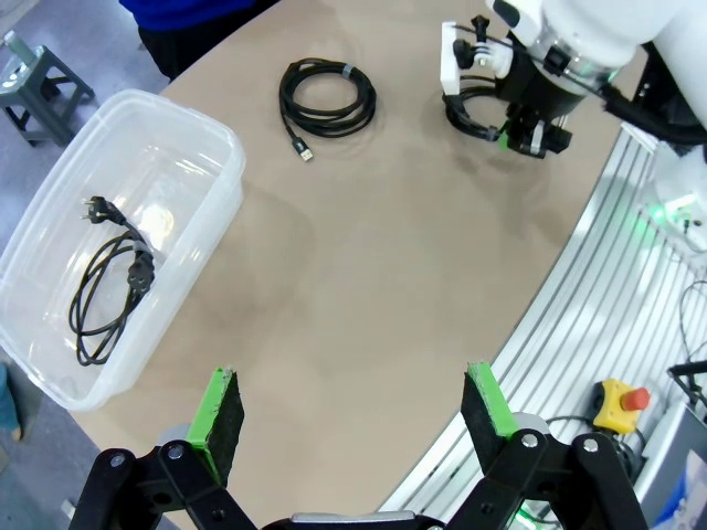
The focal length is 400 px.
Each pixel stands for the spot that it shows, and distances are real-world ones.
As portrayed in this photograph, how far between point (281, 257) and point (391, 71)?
1.072 ft

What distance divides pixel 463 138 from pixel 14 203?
1965 millimetres

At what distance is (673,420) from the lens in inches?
20.40

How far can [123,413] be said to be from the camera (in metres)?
0.41

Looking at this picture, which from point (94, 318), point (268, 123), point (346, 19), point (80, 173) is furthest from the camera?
point (346, 19)

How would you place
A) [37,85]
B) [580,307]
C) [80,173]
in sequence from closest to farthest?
[80,173], [580,307], [37,85]

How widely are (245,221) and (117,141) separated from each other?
198mm

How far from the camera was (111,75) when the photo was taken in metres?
1.59

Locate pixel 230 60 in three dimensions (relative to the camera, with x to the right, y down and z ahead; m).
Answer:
(-0.188, -0.329, 0.543)

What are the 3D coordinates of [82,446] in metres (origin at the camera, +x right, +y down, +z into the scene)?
(-1.018, 0.662, 1.170)

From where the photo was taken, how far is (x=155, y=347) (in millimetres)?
427

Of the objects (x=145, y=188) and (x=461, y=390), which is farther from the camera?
(x=145, y=188)

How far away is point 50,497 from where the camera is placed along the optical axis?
3.589ft

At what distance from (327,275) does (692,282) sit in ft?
2.61

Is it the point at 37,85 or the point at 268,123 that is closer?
the point at 268,123

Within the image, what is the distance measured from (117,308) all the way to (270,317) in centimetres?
19.6

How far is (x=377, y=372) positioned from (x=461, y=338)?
107 mm

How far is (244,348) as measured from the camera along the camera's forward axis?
0.44 metres

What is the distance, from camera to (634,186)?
0.69 metres

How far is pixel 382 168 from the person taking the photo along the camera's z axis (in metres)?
0.50

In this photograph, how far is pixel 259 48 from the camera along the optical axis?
55.0 cm

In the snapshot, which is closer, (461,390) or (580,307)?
(461,390)

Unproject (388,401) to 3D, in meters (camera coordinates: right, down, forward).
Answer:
(0.042, 0.146, 0.433)
